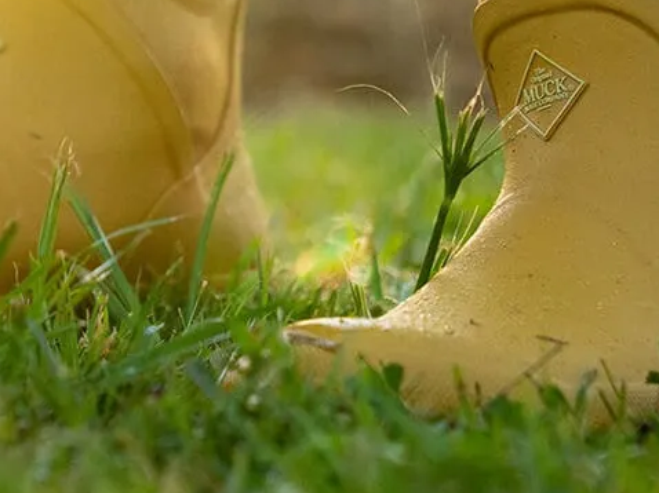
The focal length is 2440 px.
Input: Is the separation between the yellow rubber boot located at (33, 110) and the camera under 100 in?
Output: Yes
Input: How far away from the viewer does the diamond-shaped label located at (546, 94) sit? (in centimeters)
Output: That's 96.2 cm.
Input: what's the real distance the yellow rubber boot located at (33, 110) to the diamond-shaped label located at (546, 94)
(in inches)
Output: 9.6 in or so.
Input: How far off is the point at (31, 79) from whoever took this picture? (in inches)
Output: The depth is 42.8 in.
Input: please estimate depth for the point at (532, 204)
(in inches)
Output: 37.1 in or so.
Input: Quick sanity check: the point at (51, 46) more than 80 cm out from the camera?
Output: Yes
